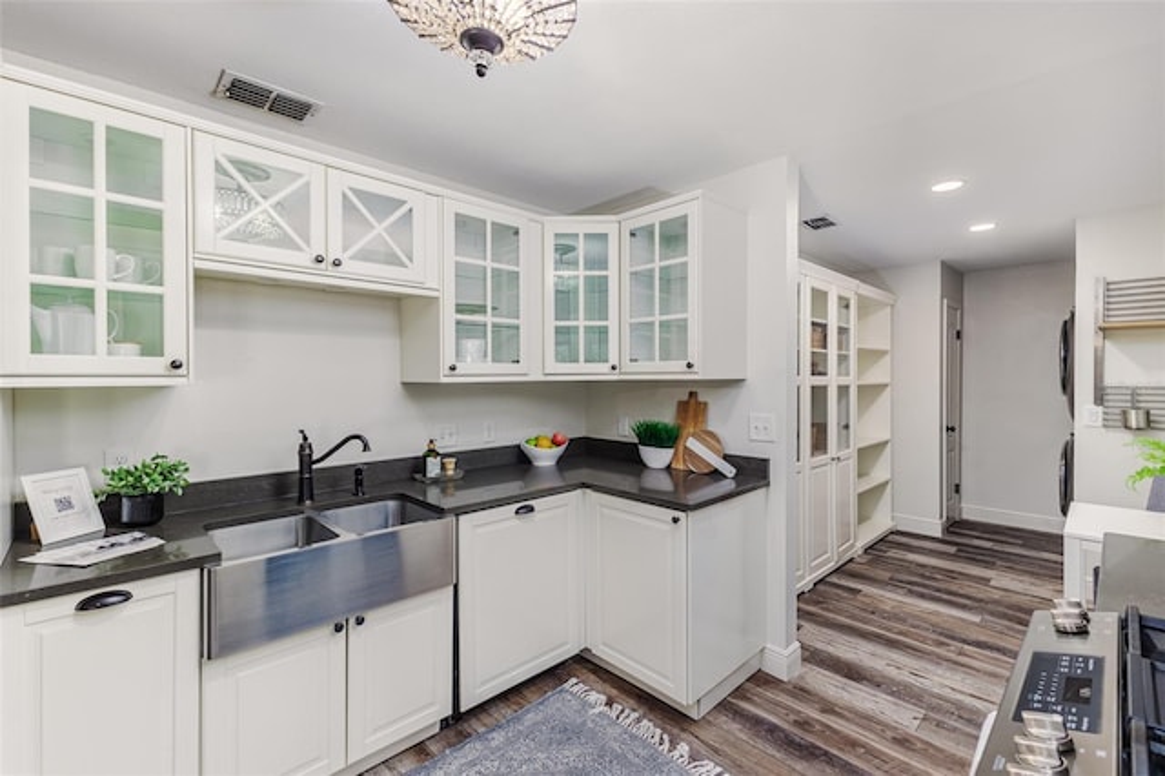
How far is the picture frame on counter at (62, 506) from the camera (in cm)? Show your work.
Endpoints: (52, 471), (71, 540)
True size ≈ 21.9 cm
Size in the image = √((71 − 52)² + (540 − 471)²) = 72 px
Focal length ≈ 530 px
Depth = focal length × true size ÷ size in the image = 530 × 21.9 ÷ 72 = 161.2 cm
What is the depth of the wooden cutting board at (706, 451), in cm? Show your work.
Endpoints: (705, 429), (705, 473)
True size ≈ 22.8 cm
Size in the image = 473 − 429 = 44 px
Depth = focal length × true size ÷ size in the image = 530 × 22.8 ÷ 44 = 274.6 cm
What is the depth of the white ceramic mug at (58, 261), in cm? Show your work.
Endpoints: (37, 260), (74, 260)
True size ≈ 10.5 cm
Size in the image = 74 − 37 = 37 px
Depth = focal length × true size ÷ size in the image = 530 × 10.5 ÷ 37 = 150.4 cm
